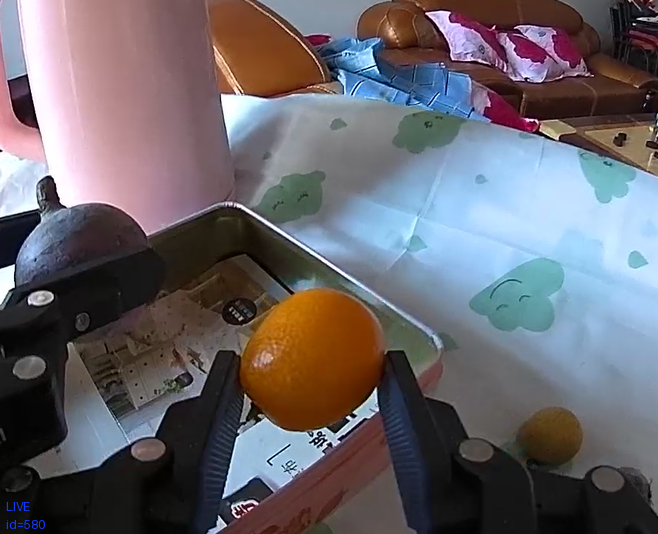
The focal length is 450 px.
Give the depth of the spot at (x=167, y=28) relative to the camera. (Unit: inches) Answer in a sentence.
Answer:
I'd say 8.8 inches.
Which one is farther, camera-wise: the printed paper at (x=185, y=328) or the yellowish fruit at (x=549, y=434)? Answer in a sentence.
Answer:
I'd go with the printed paper.
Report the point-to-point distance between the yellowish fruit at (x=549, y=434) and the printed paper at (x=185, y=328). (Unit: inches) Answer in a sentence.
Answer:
That's roughly 7.2 inches.
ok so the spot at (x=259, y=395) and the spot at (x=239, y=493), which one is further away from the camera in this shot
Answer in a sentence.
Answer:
That's the spot at (x=239, y=493).
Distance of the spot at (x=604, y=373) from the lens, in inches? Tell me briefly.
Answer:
Approximately 8.1 inches.
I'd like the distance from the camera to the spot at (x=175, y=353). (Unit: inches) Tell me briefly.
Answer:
8.4 inches from the camera.
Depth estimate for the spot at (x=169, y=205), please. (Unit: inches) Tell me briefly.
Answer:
Somewhere near 10.8 inches.
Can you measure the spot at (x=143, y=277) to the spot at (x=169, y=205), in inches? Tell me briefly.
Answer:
Around 6.3 inches, point to point.
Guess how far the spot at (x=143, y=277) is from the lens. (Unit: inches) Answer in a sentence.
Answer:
The depth is 5.1 inches.
